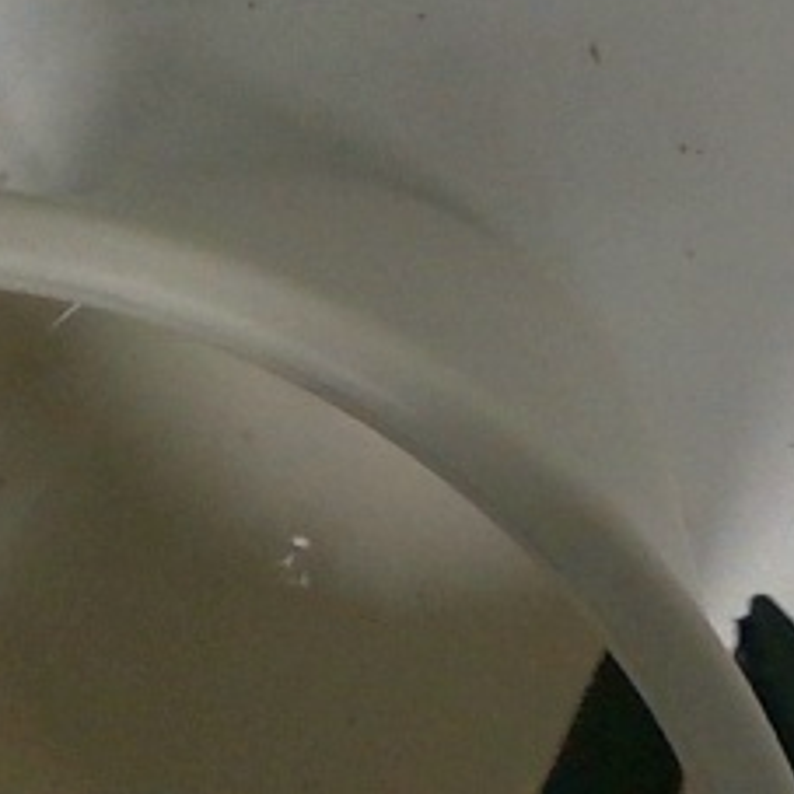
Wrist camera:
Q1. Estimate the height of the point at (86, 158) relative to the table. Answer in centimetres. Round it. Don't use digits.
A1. zero centimetres

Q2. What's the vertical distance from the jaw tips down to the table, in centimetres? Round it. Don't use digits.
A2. six centimetres

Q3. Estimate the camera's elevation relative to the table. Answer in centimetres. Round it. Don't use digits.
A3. fifteen centimetres

